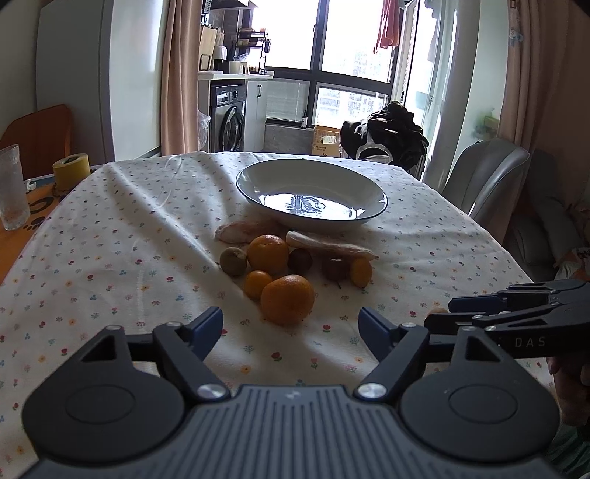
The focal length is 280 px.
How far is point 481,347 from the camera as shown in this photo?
74 millimetres

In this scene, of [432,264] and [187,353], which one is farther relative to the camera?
[432,264]

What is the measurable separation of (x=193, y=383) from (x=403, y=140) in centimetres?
134.6

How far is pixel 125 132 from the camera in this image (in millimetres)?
851

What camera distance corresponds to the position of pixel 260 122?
255.1 centimetres

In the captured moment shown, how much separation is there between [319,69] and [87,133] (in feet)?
7.83

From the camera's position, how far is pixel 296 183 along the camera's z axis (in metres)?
0.43

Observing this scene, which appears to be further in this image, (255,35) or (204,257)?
(255,35)

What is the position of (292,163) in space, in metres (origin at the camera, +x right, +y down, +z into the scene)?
(0.001, -0.136, 0.438)

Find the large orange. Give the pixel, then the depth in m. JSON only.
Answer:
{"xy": [288, 299], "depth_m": 0.200}

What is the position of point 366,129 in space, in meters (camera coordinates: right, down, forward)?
(0.371, -0.575, 1.233)

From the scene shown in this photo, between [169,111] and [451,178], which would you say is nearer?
[169,111]

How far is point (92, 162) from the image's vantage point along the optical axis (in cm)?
82.4

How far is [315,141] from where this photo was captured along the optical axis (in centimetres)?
247.1

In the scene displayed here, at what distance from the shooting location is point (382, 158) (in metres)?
1.23

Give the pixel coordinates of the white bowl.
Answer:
(257, 199)

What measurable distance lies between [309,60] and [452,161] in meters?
2.02

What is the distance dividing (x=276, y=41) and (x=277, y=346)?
3.10m

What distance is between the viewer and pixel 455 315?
175 millimetres
